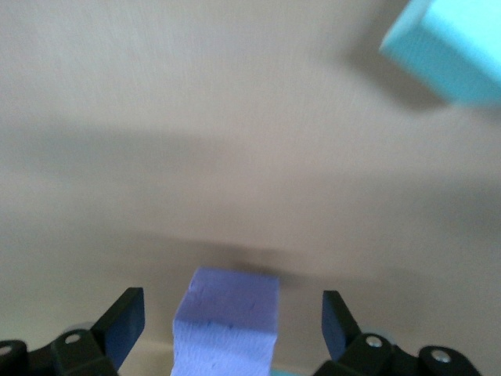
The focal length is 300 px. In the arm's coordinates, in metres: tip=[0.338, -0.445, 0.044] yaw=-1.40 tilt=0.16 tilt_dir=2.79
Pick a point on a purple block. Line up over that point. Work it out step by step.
Purple block: pixel (227, 317)
Where the gripper would land: (242, 270)
Error right in the image ≈ -0.004 m
Error up in the image ≈ -0.006 m
Image right, in the arm's axes = (cos(yaw), sin(yaw)) = (cos(-1.40), sin(-1.40)) = (0.170, -0.985)
Image up, in the arm's axes = (-sin(yaw), cos(yaw)) = (0.985, 0.170)
Move = error right · image right + error up · image up = -0.004 · (0.170, -0.985) + (-0.006) · (0.985, 0.170) = (-0.007, 0.003) m
Goal = tip + move = (0.338, -0.445) + (-0.007, 0.003) = (0.331, -0.442) m
Length of the move = √((-0.007)² + 0.003²) = 0.008 m
Lined up to begin with (within 0.02 m)? 0.008 < 0.02, so yes
